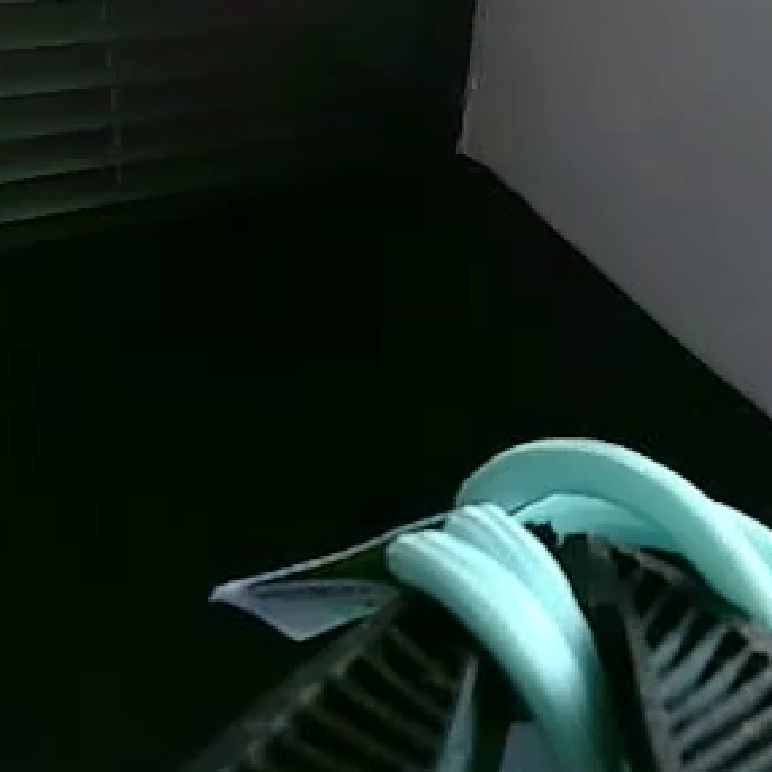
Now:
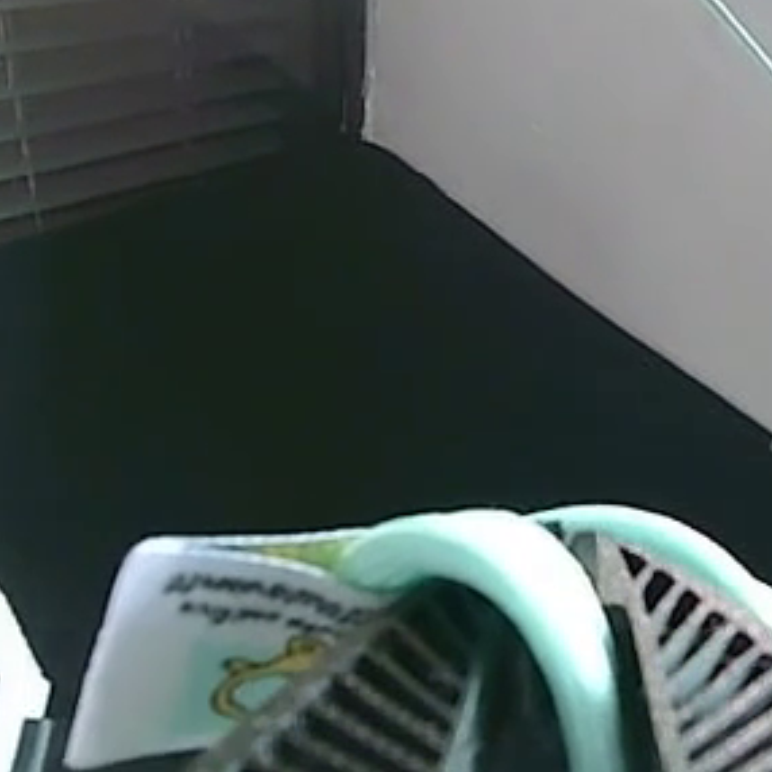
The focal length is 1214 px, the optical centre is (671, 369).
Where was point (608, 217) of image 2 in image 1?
[712, 254]
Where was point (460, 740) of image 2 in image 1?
on the gripper
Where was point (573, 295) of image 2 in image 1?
[665, 331]
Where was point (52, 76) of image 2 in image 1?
[151, 67]
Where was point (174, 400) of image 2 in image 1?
[249, 414]
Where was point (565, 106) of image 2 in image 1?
[676, 135]
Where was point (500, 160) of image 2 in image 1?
[600, 185]
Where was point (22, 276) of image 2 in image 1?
[104, 271]
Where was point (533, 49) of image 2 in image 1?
[647, 74]
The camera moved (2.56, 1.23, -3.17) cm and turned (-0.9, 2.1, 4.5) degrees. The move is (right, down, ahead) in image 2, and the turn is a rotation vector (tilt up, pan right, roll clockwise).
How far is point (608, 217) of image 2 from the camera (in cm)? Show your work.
Same point in image 1: (712, 254)
Lens distortion: small
Corrected for the turn = (712, 254) rotated by (0.9, -2.1, -4.5) degrees = (658, 234)
Parallax in x = 658 - 608 = 50 px
Pixels from centre = 658 - 671 = -13 px
Depth = (focal length · move right - pixels from centre · move ahead) / parallax = (1214 · 2.56 - (-13) · (-3.17)) / 50 = (3107.84 - 41.21) / 50 = 3066.63 / 50 = 61.3 cm
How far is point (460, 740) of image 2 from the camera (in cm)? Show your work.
Same point in image 1: it moves with the camera, so can't triangulate
Depth by eye ≈ 10.1 cm
